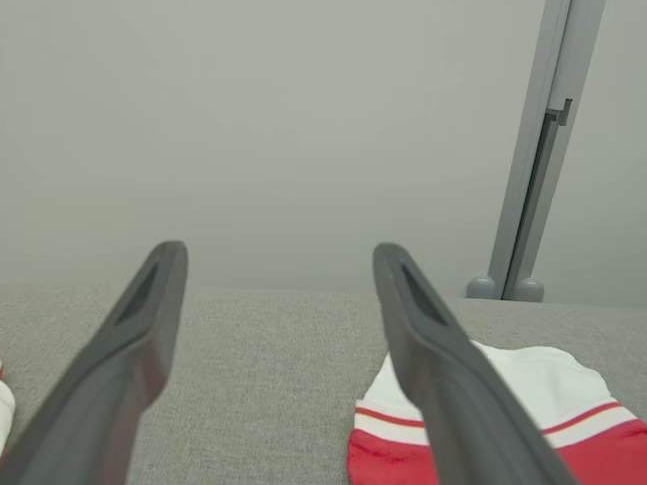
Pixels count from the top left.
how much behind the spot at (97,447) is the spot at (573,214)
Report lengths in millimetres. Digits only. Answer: 638
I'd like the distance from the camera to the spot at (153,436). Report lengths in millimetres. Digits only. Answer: 273
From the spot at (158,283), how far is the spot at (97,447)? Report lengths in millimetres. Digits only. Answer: 30
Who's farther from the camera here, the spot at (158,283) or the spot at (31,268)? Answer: spot at (31,268)
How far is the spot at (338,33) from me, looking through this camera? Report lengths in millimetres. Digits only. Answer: 597
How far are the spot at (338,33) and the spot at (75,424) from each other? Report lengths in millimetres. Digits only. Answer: 607
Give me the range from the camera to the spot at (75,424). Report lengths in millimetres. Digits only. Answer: 63
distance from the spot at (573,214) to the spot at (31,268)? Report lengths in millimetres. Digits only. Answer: 814
